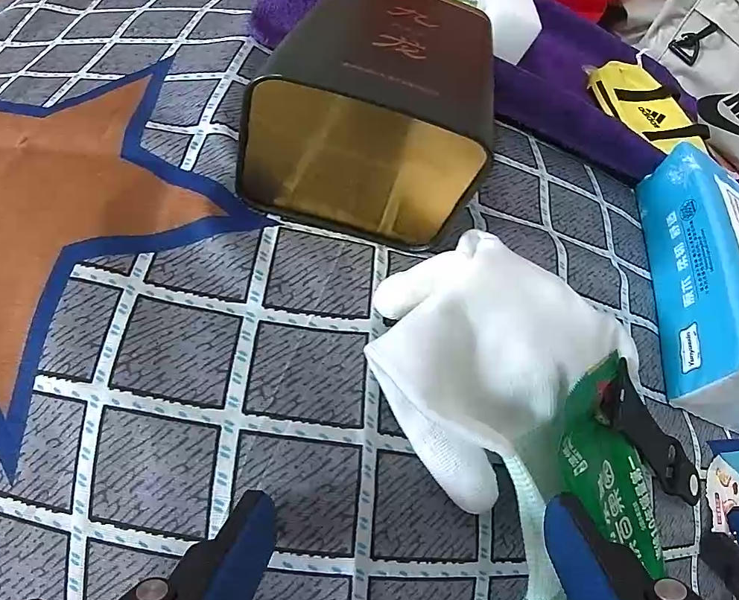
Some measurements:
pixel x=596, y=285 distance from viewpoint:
205 mm.
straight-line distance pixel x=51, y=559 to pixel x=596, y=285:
247 mm.
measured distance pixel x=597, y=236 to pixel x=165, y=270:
211 mm.
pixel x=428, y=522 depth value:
130 mm.
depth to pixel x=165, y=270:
148 mm.
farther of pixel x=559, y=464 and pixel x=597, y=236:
Pixel x=597, y=236.
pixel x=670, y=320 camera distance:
203 mm.
